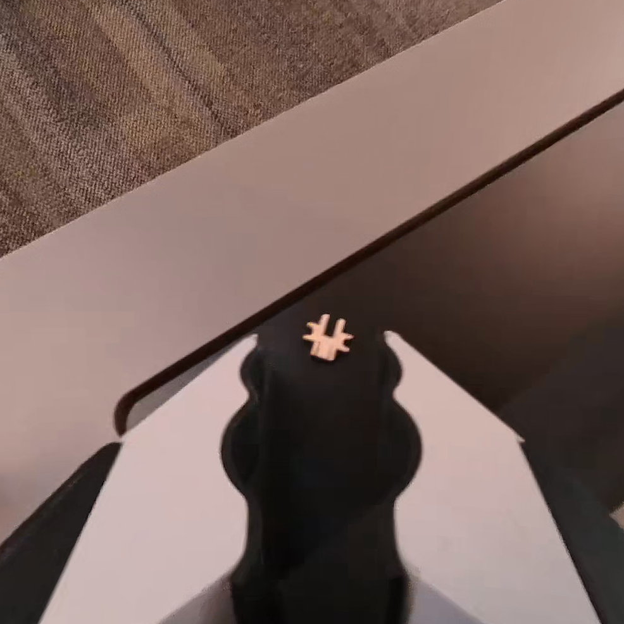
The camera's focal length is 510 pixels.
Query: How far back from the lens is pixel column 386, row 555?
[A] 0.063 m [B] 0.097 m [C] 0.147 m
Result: [C]
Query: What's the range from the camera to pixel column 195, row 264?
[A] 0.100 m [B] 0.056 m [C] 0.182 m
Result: [C]
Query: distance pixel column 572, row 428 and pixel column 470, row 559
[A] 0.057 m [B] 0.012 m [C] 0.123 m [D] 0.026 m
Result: [C]
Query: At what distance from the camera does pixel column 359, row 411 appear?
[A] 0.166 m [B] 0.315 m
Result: [A]
